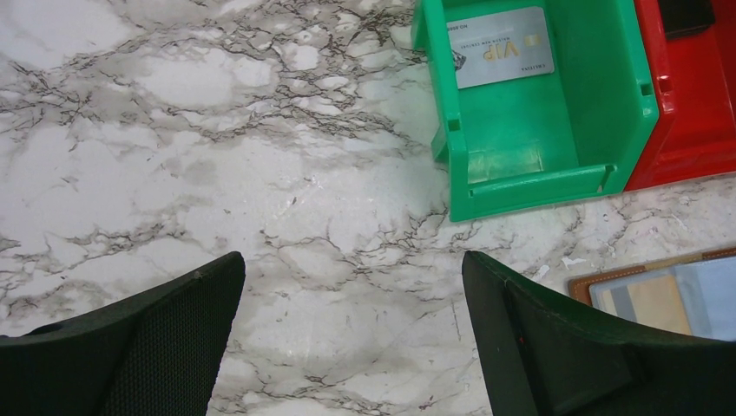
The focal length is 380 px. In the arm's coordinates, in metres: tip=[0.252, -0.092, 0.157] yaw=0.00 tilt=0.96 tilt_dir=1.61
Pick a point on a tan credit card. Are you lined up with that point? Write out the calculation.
Tan credit card: at (499, 41)
Where the gripper would land, going straight down: (369, 251)
Error right in the image ≈ 0.102 m
Error up in the image ≈ 0.163 m
Image right, in the arm's axes = (cos(yaw), sin(yaw)) = (cos(0.00), sin(0.00)) = (1.000, 0.000)
Image up, in the arm's axes = (-sin(yaw), cos(yaw)) = (0.000, 1.000)
Move = error right × image right + error up × image up = 0.102 × (1.000, 0.000) + 0.163 × (0.000, 1.000) = (0.102, 0.163) m
Goal = tip + move = (0.252, -0.092) + (0.102, 0.163) = (0.354, 0.071) m
Distance to move = √(0.102² + 0.163²) = 0.192 m
Lined up (within 0.02 m)? 0.192 ≥ 0.02, so no
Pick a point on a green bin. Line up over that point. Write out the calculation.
Green bin: at (542, 134)
Where the gripper would land, going straight down: (369, 251)
Error right in the image ≈ 0.134 m
Error up in the image ≈ 0.089 m
Image right, in the arm's axes = (cos(yaw), sin(yaw)) = (cos(0.00), sin(0.00)) = (1.000, 0.000)
Image up, in the arm's axes = (-sin(yaw), cos(yaw)) = (0.000, 1.000)
Move = error right × image right + error up × image up = 0.134 × (1.000, 0.000) + 0.089 × (0.000, 1.000) = (0.134, 0.089) m
Goal = tip + move = (0.252, -0.092) + (0.134, 0.089) = (0.386, -0.003) m
Distance to move = √(0.134² + 0.089²) = 0.161 m
Lined up before moving (within 0.02 m)? 0.161 ≥ 0.02, so no
